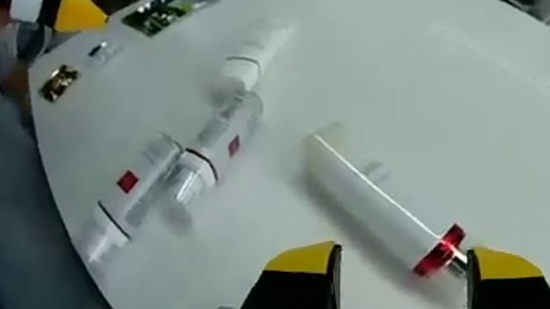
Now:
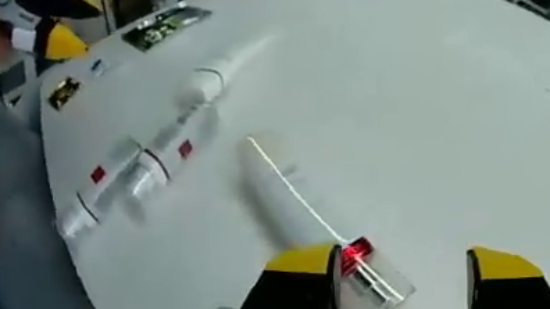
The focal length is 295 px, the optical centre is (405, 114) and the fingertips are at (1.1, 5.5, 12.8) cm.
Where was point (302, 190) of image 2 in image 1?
[385, 187]
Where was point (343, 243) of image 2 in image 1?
[435, 236]
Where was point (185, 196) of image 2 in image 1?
[237, 197]
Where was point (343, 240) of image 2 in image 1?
[433, 233]
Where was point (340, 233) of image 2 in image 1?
[430, 227]
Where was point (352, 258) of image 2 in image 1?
[448, 248]
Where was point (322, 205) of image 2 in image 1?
[412, 202]
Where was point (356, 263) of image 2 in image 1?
[452, 253]
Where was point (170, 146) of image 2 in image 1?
[217, 143]
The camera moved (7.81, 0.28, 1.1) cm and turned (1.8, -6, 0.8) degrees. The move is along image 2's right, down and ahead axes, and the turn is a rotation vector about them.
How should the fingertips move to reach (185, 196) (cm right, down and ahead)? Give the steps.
Match in image 1: (237, 197)
Lens distortion: too large to triangulate
Depth by eye: about 18.5 cm
Right of the camera: about -18.1 cm
Down from the camera: about 6.7 cm
Offset = (right, down, depth) - fingertips = (-18.1, 6.7, 18.5) - (1.1, 5.5, 12.8) = (-19.2, 1.2, 5.7) cm
If I closed now, would that point be between the fingertips? no
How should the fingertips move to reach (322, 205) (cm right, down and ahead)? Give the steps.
Match in image 1: (412, 202)
Lens distortion: small
Without the rotation = (412, 202) rotated by (-1.8, 6, -0.8) degrees = (445, 213)
Disparity in x = 445 - 322 = 123 px
Pixels from centre = 445 - 405 = 40 px
Depth = (focal length * move right - pixels from centre * move ahead) / disparity = (295 * 7.81 - 40 * 1.1) / 123 = (2303.95 - 44) / 123 = 2259.95 / 123 = 18.4 cm
Right of the camera: about -5.5 cm
Down from the camera: about 6.1 cm
Offset = (right, down, depth) - fingertips = (-5.5, 6.1, 18.4) - (1.1, 5.5, 12.8) = (-6.6, 0.6, 5.6) cm
If I closed now, would that point be between the fingertips? no
